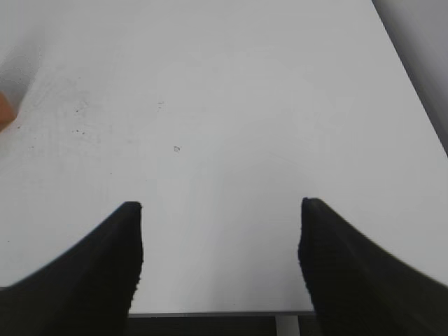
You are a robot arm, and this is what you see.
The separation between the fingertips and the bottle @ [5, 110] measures 17 in.
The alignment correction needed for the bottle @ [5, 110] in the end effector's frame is 11 in left and 2 in down.
